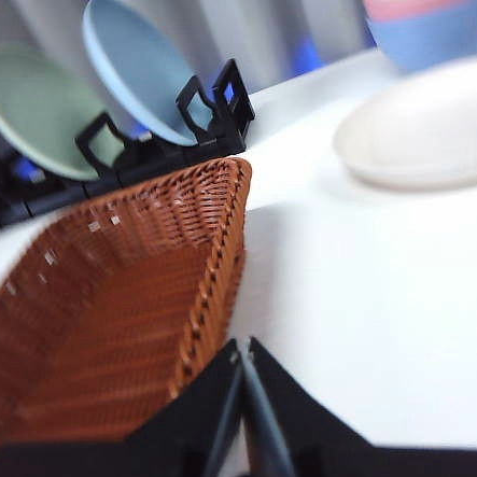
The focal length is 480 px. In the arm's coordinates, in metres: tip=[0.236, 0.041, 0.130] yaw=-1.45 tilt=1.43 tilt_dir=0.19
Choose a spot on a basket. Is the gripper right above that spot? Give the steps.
Basket: pixel (116, 292)
Spot straight below the gripper: below the picture
Error right in the picture ≈ -0.158 m
Error up in the picture ≈ 0.244 m
Picture right, in the arm's axes = (cos(yaw), sin(yaw)) = (cos(-1.45), sin(-1.45)) = (0.121, -0.993)
Picture up, in the arm's axes = (-sin(yaw), cos(yaw)) = (0.993, 0.121)
Move = error right · picture right + error up · picture up = -0.158 · (0.121, -0.993) + 0.244 · (0.993, 0.121) = (0.223, 0.186) m
Goal = tip + move = (0.236, 0.041) + (0.223, 0.186) = (0.459, 0.227) m
Length of the move = √(0.223² + 0.186²) = 0.290 m
Lined up (within 0.02 m)? 0.290 ≥ 0.02, so no
